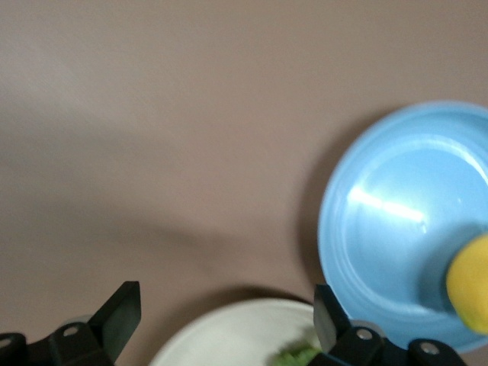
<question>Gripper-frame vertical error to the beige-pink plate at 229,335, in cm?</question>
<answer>Down: 6 centimetres</answer>
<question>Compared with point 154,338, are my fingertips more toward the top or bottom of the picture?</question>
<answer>Top</answer>
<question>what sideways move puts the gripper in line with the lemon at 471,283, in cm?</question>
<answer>Right: 17 centimetres</answer>
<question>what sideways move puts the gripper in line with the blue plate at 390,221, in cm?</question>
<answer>Right: 13 centimetres</answer>
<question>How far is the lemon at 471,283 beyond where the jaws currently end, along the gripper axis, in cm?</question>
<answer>5 centimetres</answer>
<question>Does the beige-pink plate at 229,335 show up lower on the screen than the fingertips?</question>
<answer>Yes</answer>
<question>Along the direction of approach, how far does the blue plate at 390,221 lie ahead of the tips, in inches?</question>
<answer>3 inches</answer>
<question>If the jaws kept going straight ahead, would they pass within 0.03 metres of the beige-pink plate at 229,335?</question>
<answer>No</answer>
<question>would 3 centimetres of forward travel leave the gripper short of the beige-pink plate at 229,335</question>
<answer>Yes</answer>
